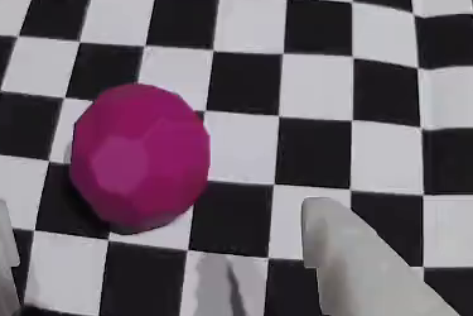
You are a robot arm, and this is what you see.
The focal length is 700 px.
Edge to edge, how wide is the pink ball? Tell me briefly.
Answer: Roughly 32 mm.
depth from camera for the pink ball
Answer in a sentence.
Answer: The pink ball sits about 149 mm away.
